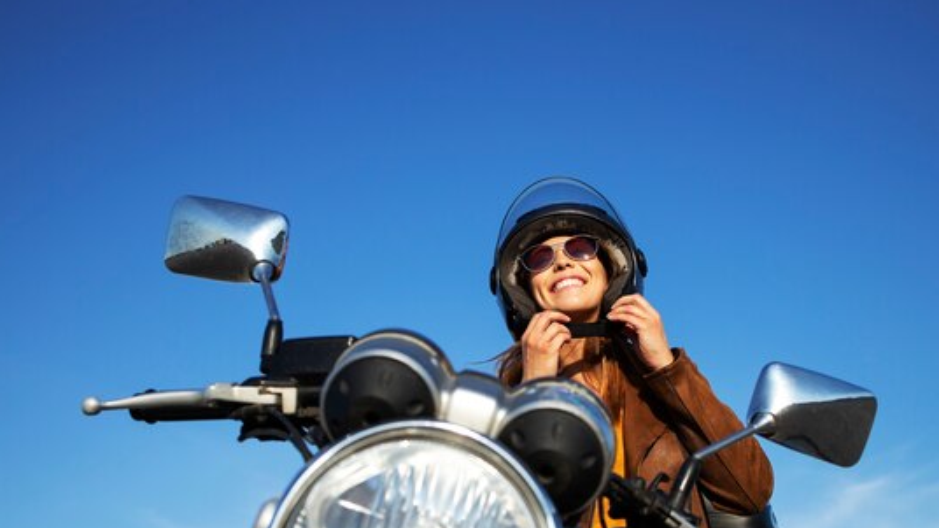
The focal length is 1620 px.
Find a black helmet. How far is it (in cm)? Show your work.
Position in the image: (561, 220)
Edges: (489, 272), (624, 223)
Apparent size = √((624 − 489)² + (272 − 223)²) = 144 px
True size ≈ 25.7 cm
Distance = focal length × true size / apparent size = 1620 × 25.7 / 144 = 289.1 cm
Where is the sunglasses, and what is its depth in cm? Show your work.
Position in the image: (549, 253)
Edges: (519, 262), (598, 242)
Apparent size = √((598 − 519)² + (262 − 242)²) = 81 px
True size ≈ 14.4 cm
Distance = focal length × true size / apparent size = 1620 × 14.4 / 81 = 288.0 cm
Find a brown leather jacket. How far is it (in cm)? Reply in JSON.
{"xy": [678, 434], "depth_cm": 249.3}
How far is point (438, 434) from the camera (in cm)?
156.9
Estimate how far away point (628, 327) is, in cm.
247.4
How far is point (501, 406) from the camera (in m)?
1.653
